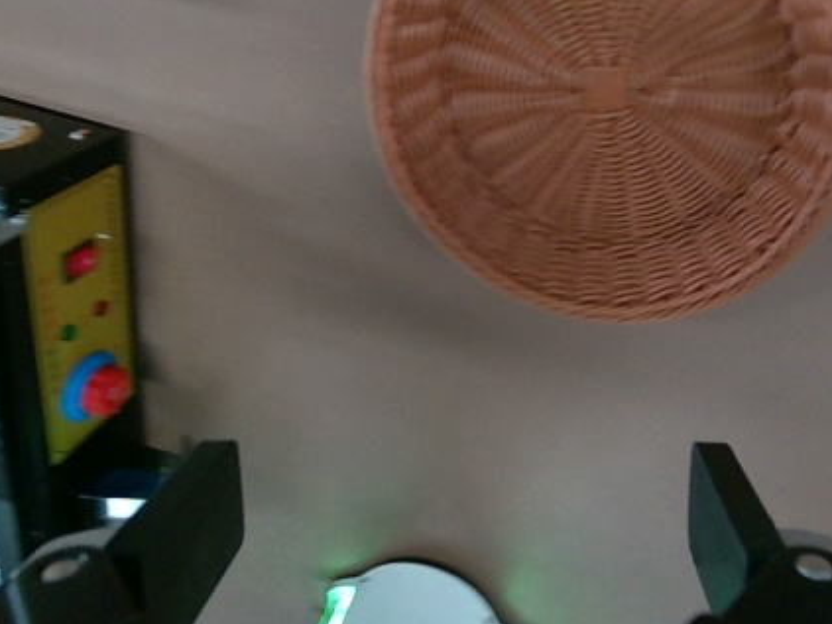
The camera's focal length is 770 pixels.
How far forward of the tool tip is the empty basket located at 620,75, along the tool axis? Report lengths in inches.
13.2 inches
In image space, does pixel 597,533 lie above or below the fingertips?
below
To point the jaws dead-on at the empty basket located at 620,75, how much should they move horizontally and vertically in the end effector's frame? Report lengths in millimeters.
72 millimeters right / 82 millimeters up
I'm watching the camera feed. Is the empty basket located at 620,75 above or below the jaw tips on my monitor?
above
